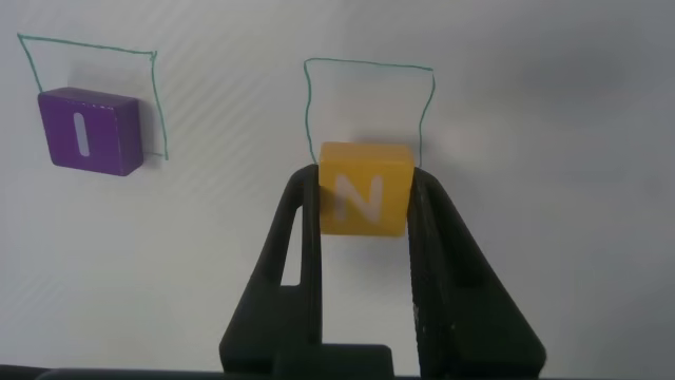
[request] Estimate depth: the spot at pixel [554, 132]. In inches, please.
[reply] 5.5 inches
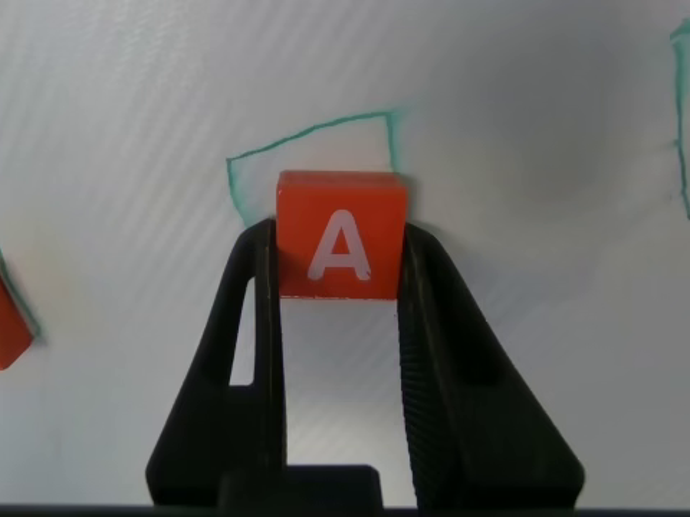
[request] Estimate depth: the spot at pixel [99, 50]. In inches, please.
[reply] 4.0 inches
